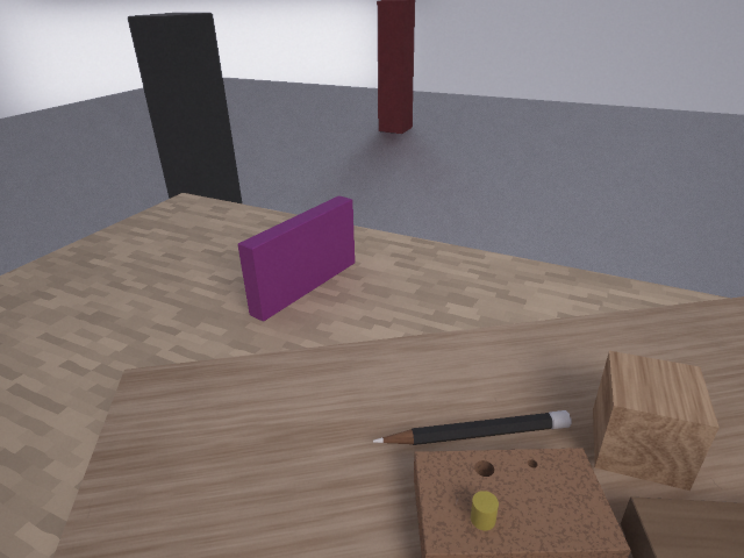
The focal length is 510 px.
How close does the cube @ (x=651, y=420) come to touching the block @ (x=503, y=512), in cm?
1.3
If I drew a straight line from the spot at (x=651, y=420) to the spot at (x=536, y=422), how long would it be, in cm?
6.7
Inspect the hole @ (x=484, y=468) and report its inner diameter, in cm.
1.1
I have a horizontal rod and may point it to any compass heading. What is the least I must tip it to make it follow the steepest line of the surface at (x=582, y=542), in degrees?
0
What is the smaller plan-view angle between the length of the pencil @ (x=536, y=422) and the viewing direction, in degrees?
83
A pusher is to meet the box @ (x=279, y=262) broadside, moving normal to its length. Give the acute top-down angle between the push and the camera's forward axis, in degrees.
54
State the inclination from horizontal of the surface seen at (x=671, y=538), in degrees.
0
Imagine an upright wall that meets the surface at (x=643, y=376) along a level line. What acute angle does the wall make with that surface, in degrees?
90
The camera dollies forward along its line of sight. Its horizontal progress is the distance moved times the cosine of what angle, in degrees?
30
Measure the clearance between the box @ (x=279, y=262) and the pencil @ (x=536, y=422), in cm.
16.6
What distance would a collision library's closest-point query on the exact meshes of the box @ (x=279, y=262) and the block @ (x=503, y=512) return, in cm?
19.8
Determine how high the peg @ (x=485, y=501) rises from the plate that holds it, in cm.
1.3
